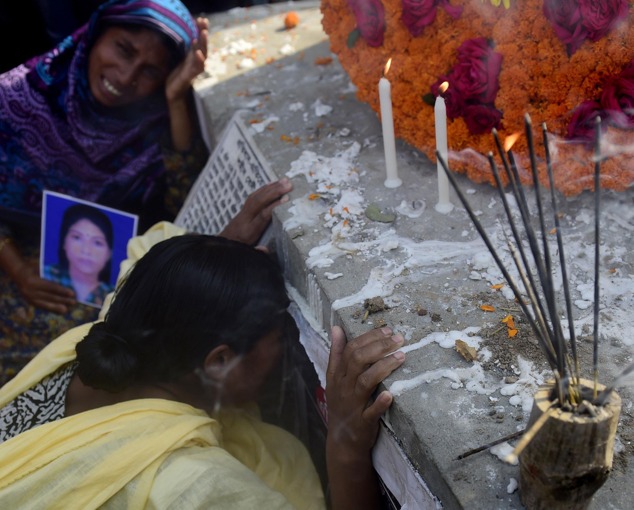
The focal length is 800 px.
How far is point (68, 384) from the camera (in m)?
0.906
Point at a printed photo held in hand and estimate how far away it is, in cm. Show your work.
Position in the image: (83, 246)
Edge pixels: (69, 196), (99, 306)
Apparent size = √((99 - 69)² + (306 - 196)²) = 114 px
Physical size ≈ 18.2 cm
Depth = focal length · physical size / apparent size = 800 · 18.2 / 114 = 127.7 cm
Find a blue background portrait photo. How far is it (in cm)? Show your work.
Position in the image: (114, 217)
Edge pixels: (46, 220), (128, 239)
Apparent size = √((128 - 46)² + (239 - 220)²) = 84 px
Physical size ≈ 13.4 cm
Depth = focal length · physical size / apparent size = 800 · 13.4 / 84 = 127.6 cm
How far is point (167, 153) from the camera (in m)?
1.332
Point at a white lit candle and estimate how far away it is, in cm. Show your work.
Position in the image: (442, 150)
Edge pixels: (441, 84), (444, 213)
Apparent size = √((444 - 441)² + (213 - 84)²) = 129 px
Physical size ≈ 14.1 cm
Depth = focal length · physical size / apparent size = 800 · 14.1 / 129 = 87.4 cm
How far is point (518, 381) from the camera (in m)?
0.714
